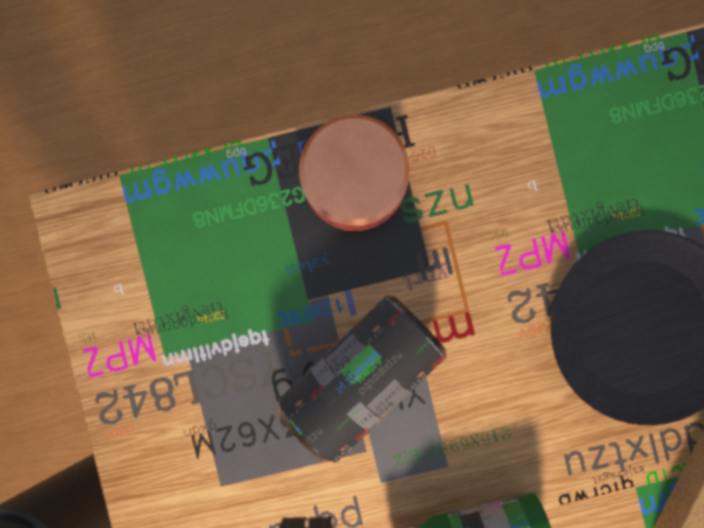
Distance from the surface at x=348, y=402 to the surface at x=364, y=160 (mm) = 181
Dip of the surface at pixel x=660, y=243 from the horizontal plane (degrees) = 21
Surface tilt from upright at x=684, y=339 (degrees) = 90
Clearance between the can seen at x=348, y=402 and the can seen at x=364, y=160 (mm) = 57
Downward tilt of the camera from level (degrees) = 85
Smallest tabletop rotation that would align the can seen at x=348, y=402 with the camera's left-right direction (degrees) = 44
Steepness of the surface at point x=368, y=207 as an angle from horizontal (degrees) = 0
